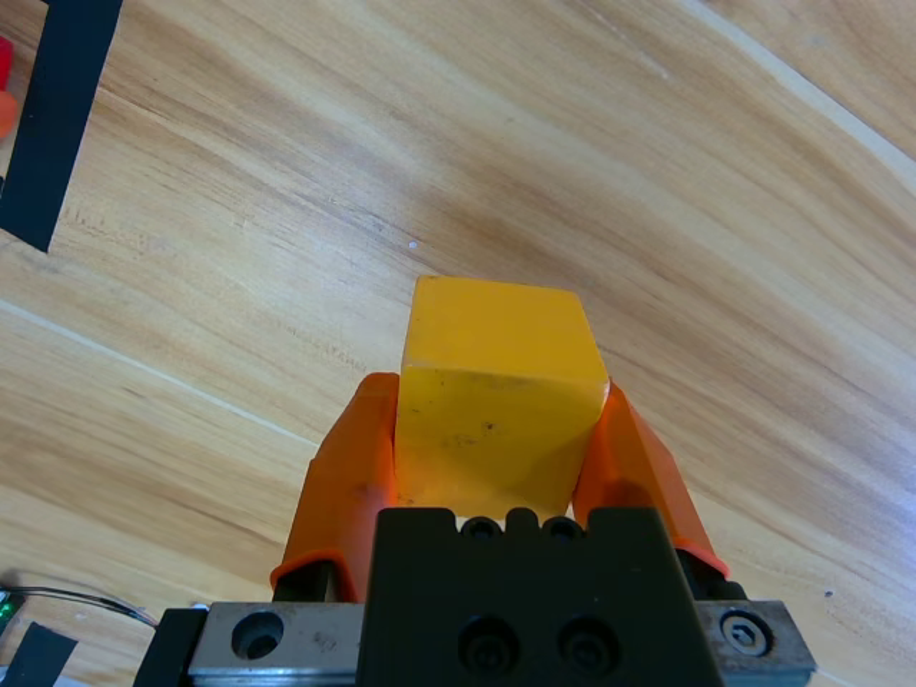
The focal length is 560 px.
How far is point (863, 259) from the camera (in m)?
0.220
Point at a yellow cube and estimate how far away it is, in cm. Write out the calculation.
Pixel: (504, 378)
Edges: (400, 389), (601, 413)
Span in the image = √((601 - 400)² + (413 - 389)²) = 202 px
Real span ≈ 4.4 cm
Distance = focal length · real span / span in the image = 560 · 4.4 / 202 = 12.2 cm
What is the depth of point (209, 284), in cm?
21.8
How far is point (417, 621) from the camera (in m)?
0.067
